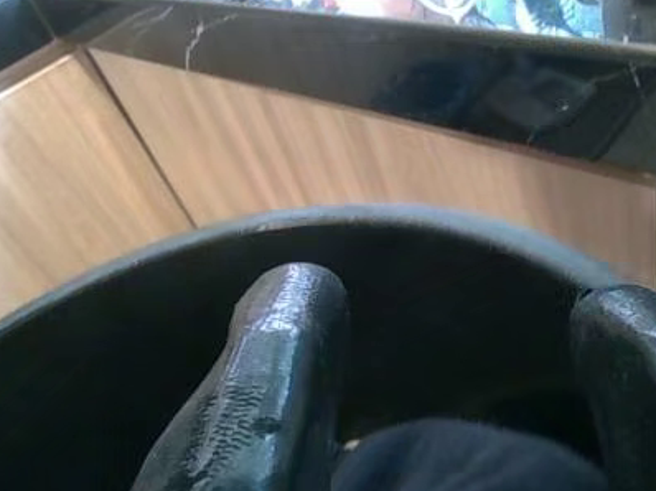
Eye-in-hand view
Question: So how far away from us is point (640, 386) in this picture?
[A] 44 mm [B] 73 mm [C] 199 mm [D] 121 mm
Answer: B

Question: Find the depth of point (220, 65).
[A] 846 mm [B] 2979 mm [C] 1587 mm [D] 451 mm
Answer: A

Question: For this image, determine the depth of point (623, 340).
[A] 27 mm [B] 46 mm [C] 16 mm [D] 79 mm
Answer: D

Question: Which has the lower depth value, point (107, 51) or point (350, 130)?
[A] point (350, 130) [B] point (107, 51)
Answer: A

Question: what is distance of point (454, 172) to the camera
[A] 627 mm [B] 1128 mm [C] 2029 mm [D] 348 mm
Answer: A

